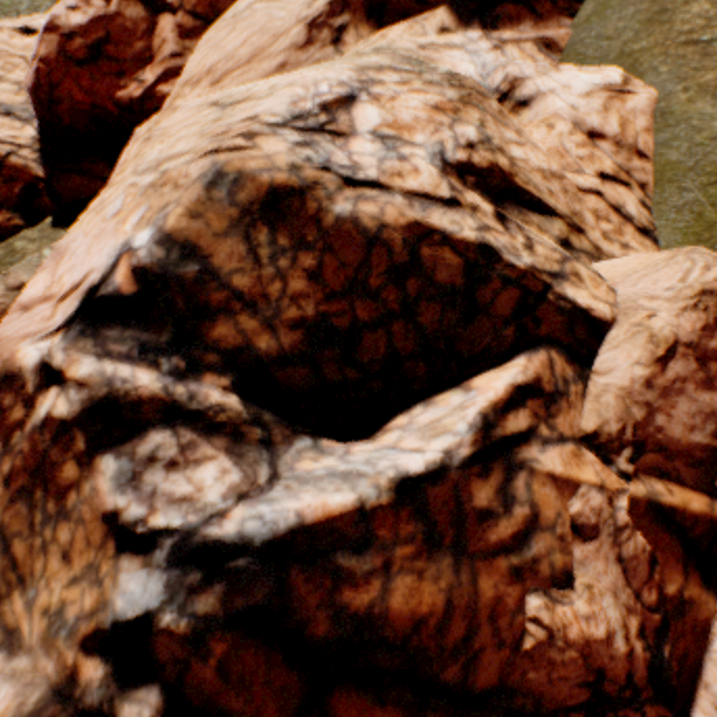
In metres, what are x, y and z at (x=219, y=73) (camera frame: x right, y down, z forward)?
(-4.31, -8.89, 20.04)

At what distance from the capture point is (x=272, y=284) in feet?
27.2

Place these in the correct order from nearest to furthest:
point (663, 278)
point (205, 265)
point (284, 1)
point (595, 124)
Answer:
1. point (205, 265)
2. point (663, 278)
3. point (595, 124)
4. point (284, 1)

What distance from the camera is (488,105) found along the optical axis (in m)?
11.5

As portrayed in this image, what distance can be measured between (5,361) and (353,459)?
458cm

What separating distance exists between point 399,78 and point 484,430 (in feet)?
21.7

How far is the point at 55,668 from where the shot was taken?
719cm

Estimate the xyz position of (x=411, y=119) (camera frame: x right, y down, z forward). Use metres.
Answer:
(0.81, -3.65, 9.88)

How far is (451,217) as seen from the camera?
8.68 metres

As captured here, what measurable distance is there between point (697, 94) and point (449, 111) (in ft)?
21.9

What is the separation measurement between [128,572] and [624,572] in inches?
212

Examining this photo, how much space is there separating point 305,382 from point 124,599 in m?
3.08

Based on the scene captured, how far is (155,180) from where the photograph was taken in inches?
374

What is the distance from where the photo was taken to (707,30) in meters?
14.5

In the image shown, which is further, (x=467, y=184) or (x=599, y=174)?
(x=599, y=174)

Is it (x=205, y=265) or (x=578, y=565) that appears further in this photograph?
(x=205, y=265)

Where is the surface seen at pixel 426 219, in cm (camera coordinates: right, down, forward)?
(88, -183, 857)

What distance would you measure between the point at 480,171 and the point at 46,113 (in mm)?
20232

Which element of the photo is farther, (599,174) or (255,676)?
(599,174)

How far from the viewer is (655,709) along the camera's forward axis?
25.1ft

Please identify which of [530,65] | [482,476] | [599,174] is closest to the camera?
[482,476]

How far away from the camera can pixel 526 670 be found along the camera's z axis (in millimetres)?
7204

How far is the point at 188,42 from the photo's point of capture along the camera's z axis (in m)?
23.0
